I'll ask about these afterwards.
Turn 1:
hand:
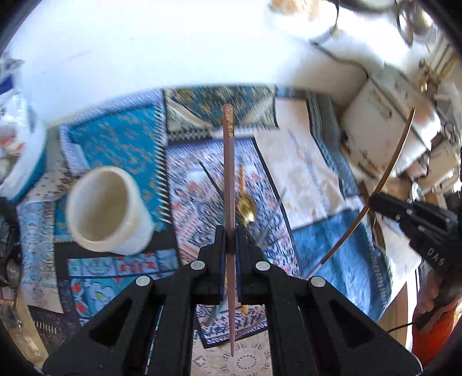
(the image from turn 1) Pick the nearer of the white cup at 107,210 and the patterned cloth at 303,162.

the white cup

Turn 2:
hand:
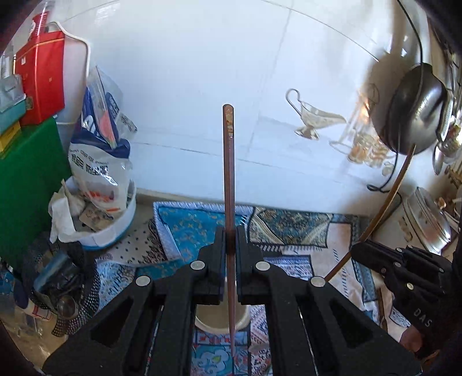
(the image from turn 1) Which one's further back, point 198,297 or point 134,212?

point 134,212

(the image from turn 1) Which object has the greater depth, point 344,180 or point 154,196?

point 344,180

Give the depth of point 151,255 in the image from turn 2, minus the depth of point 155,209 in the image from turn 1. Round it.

8 cm

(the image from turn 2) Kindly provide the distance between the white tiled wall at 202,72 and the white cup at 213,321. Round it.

about 37 cm

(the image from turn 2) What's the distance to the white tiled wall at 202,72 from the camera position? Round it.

about 23 cm

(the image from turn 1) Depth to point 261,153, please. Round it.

about 33 cm

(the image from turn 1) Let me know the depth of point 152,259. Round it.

about 21 cm

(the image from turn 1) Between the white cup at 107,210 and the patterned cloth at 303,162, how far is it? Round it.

about 35 cm

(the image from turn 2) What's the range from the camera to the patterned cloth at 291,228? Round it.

about 45 cm

